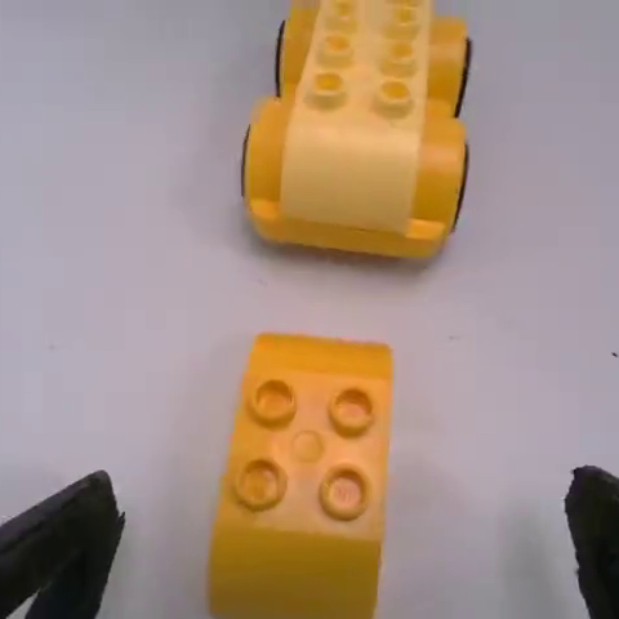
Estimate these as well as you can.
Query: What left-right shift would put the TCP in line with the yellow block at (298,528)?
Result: left 0.8 centimeters
